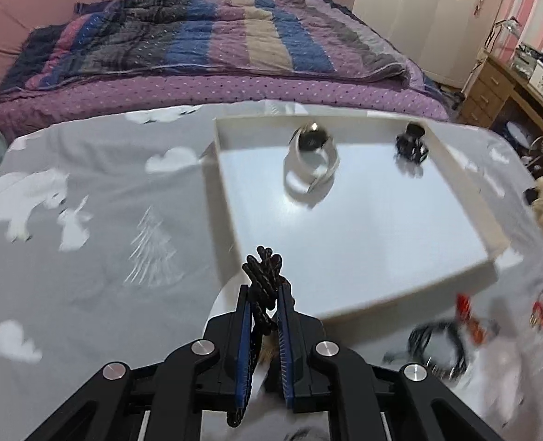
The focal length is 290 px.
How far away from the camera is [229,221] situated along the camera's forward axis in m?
0.274

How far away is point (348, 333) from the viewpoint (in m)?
0.227

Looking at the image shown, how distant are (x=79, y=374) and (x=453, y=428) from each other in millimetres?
246

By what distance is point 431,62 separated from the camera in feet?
7.249

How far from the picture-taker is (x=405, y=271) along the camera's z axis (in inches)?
10.61

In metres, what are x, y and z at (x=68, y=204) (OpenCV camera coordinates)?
(-0.221, -0.019, 0.257)

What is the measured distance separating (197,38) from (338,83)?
63.5cm

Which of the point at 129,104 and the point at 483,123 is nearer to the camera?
the point at 129,104

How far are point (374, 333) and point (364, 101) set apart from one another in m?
0.997

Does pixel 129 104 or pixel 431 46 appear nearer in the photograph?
pixel 129 104

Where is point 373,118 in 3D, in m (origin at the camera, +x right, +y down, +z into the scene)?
(0.142, -0.141, 0.364)

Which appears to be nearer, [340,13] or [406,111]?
[406,111]

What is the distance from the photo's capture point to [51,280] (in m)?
0.208

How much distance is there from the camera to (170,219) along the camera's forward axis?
0.265m

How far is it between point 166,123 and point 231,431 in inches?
13.81

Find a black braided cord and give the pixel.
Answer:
(262, 273)

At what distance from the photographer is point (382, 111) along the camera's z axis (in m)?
1.037

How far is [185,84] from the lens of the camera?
2.970 ft
